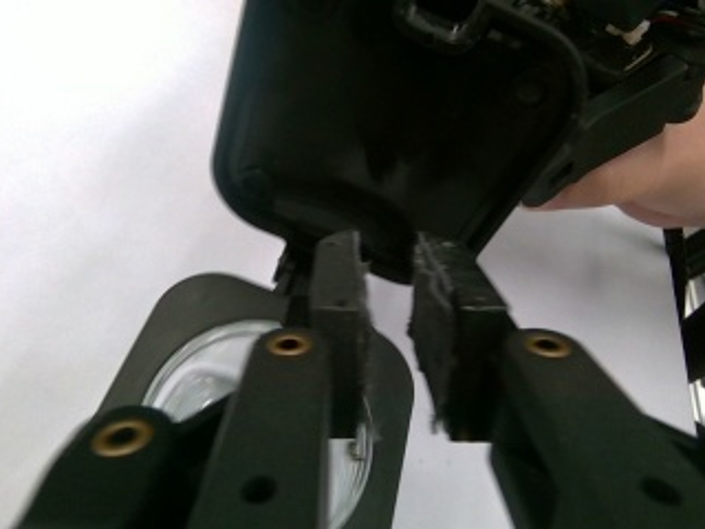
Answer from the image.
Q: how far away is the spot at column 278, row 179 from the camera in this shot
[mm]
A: I'd estimate 122 millimetres.
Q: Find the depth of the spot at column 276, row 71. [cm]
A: The spot at column 276, row 71 sits about 10.5 centimetres away.
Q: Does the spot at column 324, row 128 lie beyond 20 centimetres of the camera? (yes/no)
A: no
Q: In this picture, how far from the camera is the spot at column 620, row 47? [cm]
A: 14.0 centimetres or so.
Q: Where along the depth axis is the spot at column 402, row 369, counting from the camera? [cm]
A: About 13.5 centimetres from the camera.
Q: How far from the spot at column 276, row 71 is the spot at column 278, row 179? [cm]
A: Looks like 2.7 centimetres.
